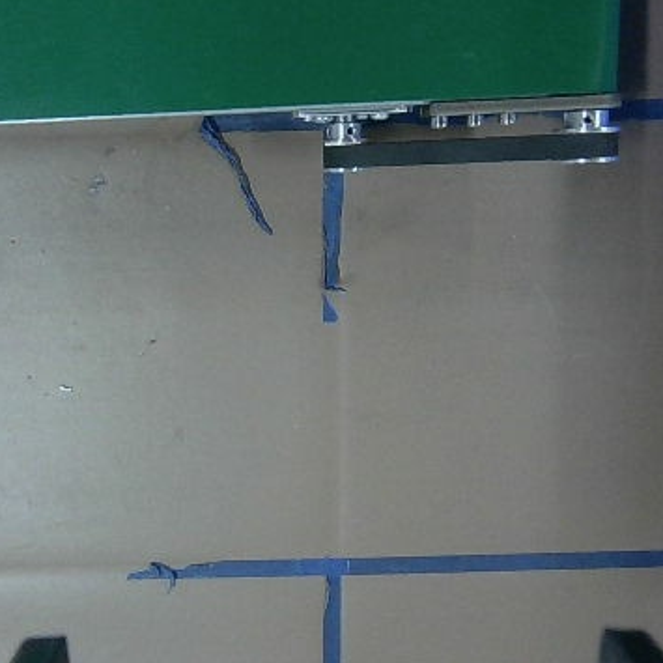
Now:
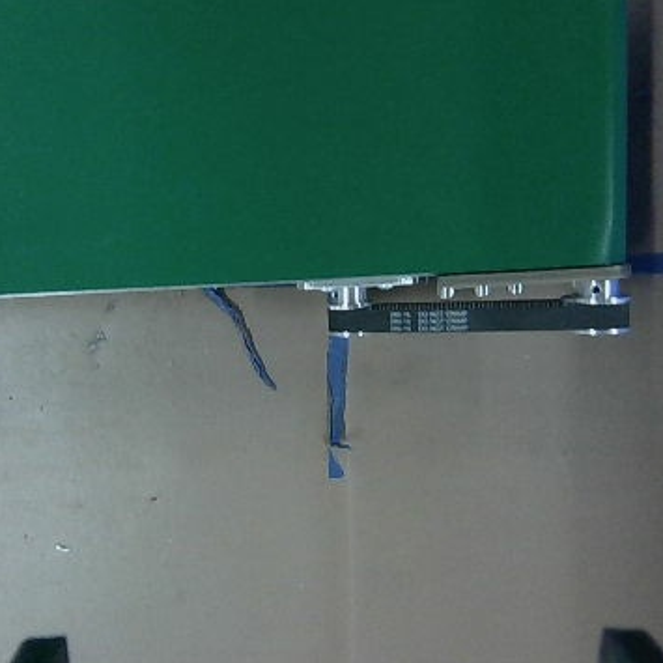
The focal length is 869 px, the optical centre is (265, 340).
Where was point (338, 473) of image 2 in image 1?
[332, 317]
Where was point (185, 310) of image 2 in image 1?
[183, 154]
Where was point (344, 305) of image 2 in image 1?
[339, 141]
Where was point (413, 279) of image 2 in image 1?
[408, 107]
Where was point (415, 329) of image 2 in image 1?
[409, 164]
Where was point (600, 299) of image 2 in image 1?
[590, 128]
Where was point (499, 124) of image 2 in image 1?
out of view
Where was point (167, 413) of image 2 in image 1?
[165, 257]
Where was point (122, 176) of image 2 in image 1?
out of view
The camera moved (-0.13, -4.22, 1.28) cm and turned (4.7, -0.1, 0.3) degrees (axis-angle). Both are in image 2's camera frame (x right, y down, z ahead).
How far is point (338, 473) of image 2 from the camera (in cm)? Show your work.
In image 1: (332, 317)
Lens distortion: small
Without the rotation = (332, 317) rotated by (-4.7, 0.1, -0.3) degrees = (334, 388)
Shift in y = 388 - 473 = -85 px
Pixels from centre = 388 - 340 = 48 px
Depth = (focal length · move down - pixels from centre · move ahead) / shift = (869 · (-4.22) - 48 · 1.28) / (-85) = (-3667.18 - 61.44) / (-85) = -3728.62 / (-85) = 43.9 cm
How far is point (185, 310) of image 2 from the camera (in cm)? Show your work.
In image 1: (183, 154)
Lens distortion: small
Without the rotation = (183, 154) rotated by (-4.7, 0.1, -0.3) degrees = (185, 228)
Shift in y = 228 - 310 = -82 px
Pixels from centre = 228 - 340 = -112 px
Depth = (focal length · move down - pixels from centre · move ahead) / shift = (869 · (-4.22) - (-112) · 1.28) / (-82) = (-3667.18 - (-143.36)) / (-82) = -3523.82 / (-82) = 43.0 cm
